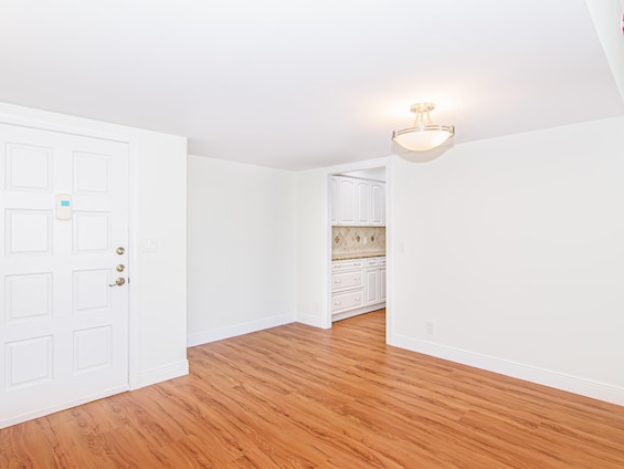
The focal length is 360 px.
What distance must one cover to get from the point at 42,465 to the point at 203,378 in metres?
1.38

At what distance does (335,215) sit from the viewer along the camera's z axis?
5.53m

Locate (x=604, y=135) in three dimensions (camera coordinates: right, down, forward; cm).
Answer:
(237, -80, 299)

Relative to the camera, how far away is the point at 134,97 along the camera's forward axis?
2.39 meters

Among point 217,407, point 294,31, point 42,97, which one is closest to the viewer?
point 294,31

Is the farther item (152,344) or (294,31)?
(152,344)

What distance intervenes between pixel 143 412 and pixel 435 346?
9.76 ft

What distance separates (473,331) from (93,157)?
3.92m

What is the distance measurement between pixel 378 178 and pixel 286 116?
3.84m

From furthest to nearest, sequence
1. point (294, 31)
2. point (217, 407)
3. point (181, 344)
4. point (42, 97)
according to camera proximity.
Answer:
point (181, 344), point (217, 407), point (42, 97), point (294, 31)

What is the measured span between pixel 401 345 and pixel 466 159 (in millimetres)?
2220

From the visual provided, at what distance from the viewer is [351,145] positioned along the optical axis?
3813mm

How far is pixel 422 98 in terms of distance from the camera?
8.08 ft

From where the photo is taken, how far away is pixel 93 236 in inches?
114

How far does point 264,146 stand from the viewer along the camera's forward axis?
3807 mm

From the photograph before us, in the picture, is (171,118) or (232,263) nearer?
(171,118)

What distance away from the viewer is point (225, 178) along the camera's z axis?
4.58 m

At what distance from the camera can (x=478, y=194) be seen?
369 centimetres

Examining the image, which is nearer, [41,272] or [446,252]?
[41,272]

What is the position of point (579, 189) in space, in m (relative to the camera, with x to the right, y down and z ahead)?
(2.26, -0.38, 3.11)

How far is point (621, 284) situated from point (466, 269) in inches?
47.3

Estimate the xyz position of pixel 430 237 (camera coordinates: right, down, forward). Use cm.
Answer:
(132, 3, 407)

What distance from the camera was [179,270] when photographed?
341cm
